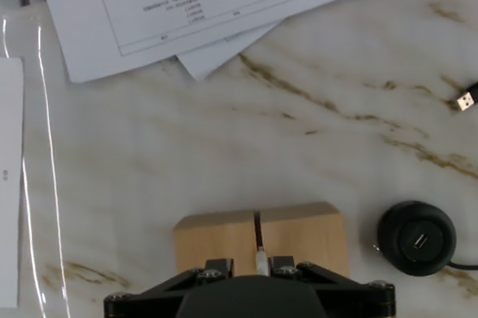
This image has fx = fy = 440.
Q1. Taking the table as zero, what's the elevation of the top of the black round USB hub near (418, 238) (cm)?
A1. 2.2 centimetres.

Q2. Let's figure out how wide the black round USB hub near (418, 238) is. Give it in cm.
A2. 6.0 centimetres.

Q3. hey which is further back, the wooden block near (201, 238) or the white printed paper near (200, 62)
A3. The white printed paper.

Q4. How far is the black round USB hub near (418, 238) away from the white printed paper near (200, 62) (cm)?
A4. 23.1 centimetres.

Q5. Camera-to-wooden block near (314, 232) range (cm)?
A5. 31.9 centimetres.

